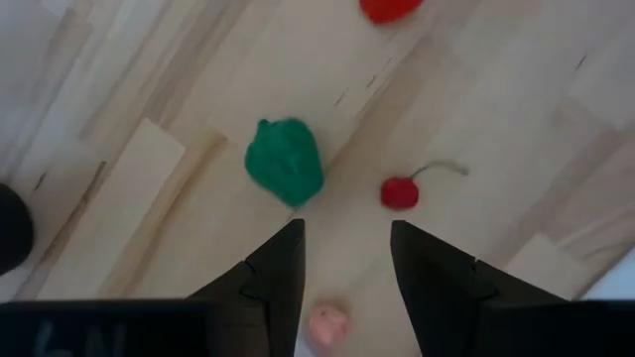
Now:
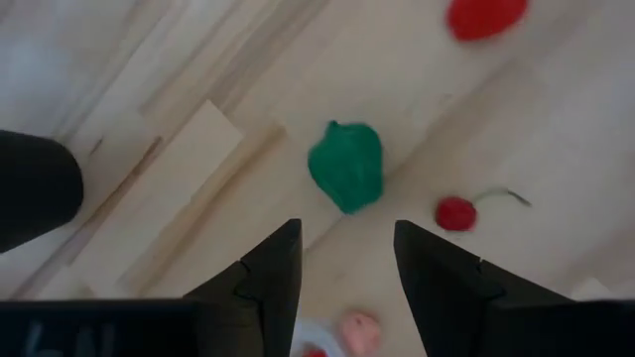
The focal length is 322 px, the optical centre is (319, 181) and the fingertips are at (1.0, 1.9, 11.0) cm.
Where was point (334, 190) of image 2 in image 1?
[277, 188]
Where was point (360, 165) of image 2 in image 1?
[294, 157]
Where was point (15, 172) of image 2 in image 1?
out of view
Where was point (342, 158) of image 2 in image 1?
[276, 154]
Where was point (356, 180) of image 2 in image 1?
[294, 174]
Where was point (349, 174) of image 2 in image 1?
[286, 169]
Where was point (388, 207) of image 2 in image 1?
[334, 196]
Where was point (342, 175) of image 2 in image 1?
[280, 171]
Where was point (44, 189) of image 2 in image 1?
out of view
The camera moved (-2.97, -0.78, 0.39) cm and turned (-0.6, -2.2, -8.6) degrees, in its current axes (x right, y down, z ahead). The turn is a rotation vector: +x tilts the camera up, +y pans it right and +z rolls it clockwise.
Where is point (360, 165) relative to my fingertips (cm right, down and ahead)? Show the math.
Match in image 1: (294, 157)
Lens distortion: small
With the camera's turn undone = (294, 157) rotated by (0.6, 2.2, 8.6) degrees = (310, 151)
Disparity in x = 310 − 360 = -50 px
Pixels from centre = 310 − 319 = -9 px
Depth = (focal length × move right − pixels from centre × move ahead) ÷ disparity = (322 × (-2.97) − (-9) × 0.39) ÷ (-50) = (-956.34 − (-3.51)) ÷ (-50) = -952.83 ÷ (-50) = 19.1 cm
Right of the camera = (x − centre x) × depth ÷ focal length = (360 − 319) × 19.1 ÷ 322 = 2.4 cm
Down from the camera = (y − centre y) × depth ÷ focal length = (165 − 181) × 19.1 ÷ 322 = -0.9 cm
From the fingertips = (right, down, depth) − fingertips = (2.4, -0.9, 19.1) − (1.0, 1.9, 11.0) = (1.4, -2.8, 8.1) cm
Is that point where the fingertips would close? no
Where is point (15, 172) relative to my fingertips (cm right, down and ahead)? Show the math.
Match in image 1: out of view, so can't triangulate
Estimated depth ≈ 22.4 cm
Right of the camera ≈ -21.4 cm
Down from the camera ≈ -0.7 cm
From the fingertips = (right, down, depth) − fingertips = (-21.4, -0.7, 22.4) − (1.0, 1.9, 11.0) = (-22.4, -2.6, 11.4) cm
Is that point where the fingertips would close? no
